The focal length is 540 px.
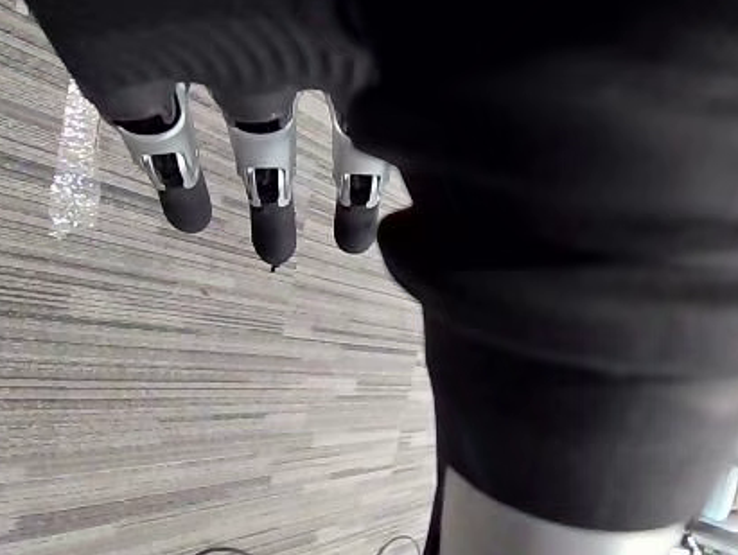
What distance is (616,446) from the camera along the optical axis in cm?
6.4

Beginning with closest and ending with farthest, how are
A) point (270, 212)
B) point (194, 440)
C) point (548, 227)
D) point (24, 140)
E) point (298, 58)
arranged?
point (548, 227)
point (298, 58)
point (270, 212)
point (24, 140)
point (194, 440)

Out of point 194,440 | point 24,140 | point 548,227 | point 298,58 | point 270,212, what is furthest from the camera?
point 194,440

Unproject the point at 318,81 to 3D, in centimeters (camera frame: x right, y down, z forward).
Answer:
(-0.8, -2.9, 8.2)

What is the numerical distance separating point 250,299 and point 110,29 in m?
0.78

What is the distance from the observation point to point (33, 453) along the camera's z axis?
0.61 meters

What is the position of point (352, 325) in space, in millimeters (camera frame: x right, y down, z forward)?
(-32, 95, 1046)

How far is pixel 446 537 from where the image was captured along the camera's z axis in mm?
92

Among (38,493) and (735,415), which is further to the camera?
(38,493)

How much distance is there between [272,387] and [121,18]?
34.04 inches

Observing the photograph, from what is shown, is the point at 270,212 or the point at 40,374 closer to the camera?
the point at 270,212

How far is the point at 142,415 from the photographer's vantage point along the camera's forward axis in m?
0.72

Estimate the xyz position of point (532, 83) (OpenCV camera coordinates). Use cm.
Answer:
(1.5, -1.8, 5.3)

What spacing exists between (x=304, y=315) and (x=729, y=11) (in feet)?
2.98

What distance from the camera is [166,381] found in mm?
744

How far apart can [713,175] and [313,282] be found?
0.90 metres

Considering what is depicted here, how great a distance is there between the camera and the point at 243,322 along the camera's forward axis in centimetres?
83.8

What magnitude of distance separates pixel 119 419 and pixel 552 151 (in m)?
0.76

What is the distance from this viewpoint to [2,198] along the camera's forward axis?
0.55 m

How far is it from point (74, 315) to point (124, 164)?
0.628 feet

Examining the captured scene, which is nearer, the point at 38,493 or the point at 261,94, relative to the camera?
the point at 261,94

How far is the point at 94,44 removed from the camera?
0.08 m

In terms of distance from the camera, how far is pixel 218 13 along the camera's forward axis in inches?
3.03
